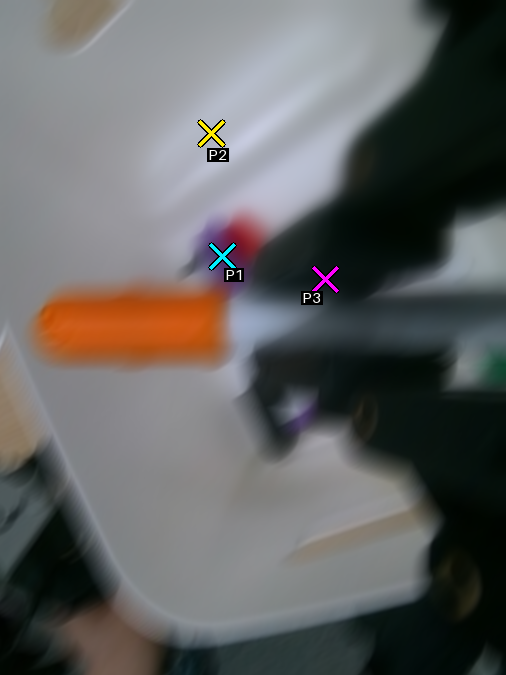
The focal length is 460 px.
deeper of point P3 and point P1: Point P1
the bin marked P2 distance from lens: 28 cm
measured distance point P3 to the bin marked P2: 23 cm
